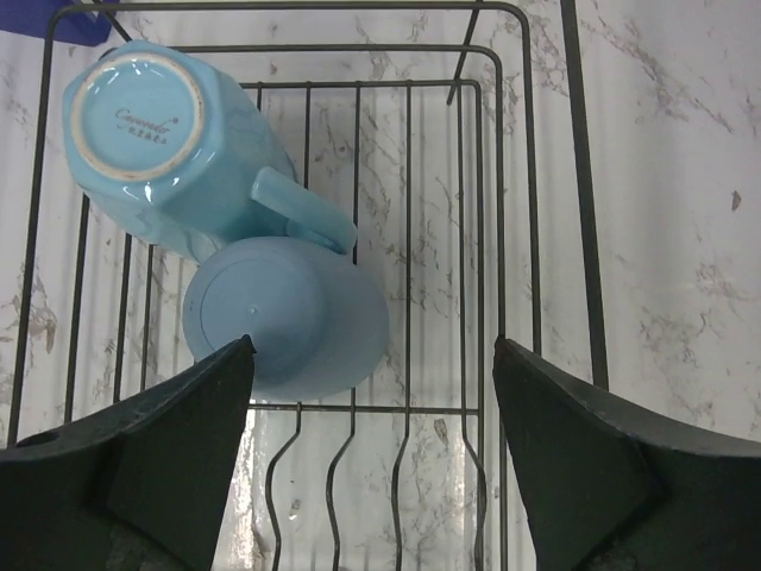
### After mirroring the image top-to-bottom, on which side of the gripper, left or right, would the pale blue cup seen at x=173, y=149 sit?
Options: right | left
left

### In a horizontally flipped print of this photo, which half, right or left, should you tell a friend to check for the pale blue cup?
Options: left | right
right

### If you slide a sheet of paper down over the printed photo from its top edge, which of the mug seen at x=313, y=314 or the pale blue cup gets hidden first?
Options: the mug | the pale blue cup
the pale blue cup

